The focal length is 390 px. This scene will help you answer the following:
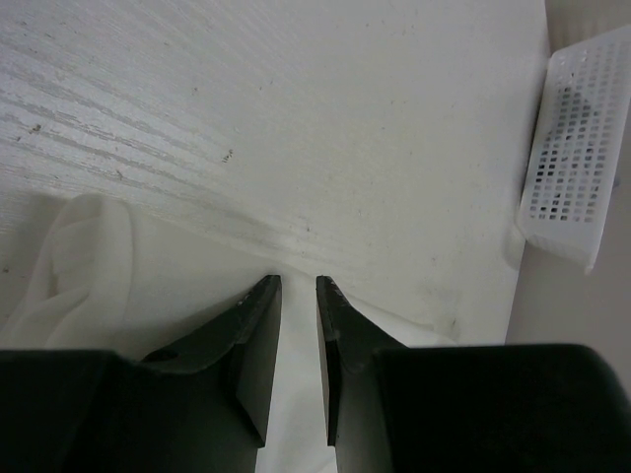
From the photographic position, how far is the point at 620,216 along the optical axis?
673mm

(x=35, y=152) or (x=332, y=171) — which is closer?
(x=35, y=152)

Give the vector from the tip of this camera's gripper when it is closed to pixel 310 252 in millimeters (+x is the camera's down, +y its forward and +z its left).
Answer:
(-12, 27, -6)

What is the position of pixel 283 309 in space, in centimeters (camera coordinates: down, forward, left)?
(2.9, 16.6, 1.1)

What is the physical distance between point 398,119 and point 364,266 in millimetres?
88

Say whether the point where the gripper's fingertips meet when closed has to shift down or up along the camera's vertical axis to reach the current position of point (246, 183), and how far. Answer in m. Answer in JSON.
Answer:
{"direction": "up", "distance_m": 0.038}

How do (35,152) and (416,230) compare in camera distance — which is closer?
(35,152)

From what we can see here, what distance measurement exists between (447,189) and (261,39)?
220mm

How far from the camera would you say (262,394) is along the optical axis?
0.131 meters

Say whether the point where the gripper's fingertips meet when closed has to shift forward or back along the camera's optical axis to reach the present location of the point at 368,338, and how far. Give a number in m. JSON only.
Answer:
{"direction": "back", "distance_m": 0.064}

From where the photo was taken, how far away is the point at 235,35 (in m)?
0.125

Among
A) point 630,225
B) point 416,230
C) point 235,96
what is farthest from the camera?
point 630,225

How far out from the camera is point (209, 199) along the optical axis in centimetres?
12.8

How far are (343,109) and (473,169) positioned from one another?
0.746ft

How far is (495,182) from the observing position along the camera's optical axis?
1.429 ft

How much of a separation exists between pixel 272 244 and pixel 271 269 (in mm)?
10

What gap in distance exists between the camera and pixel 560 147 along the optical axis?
0.535 meters

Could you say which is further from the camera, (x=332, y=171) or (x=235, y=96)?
(x=332, y=171)

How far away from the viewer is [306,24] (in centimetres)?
15.0

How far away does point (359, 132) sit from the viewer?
0.192m

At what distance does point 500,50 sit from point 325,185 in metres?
0.305

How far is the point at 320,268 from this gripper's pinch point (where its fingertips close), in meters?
0.037

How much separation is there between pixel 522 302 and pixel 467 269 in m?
0.420

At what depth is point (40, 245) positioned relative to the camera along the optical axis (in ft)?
0.297

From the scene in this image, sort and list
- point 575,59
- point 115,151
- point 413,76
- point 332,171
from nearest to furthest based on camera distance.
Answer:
point 115,151
point 332,171
point 413,76
point 575,59

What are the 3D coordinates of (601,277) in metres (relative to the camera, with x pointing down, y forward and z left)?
(0.063, 0.672, -0.519)

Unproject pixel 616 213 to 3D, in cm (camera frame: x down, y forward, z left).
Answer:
(-5.1, 67.8, -55.0)
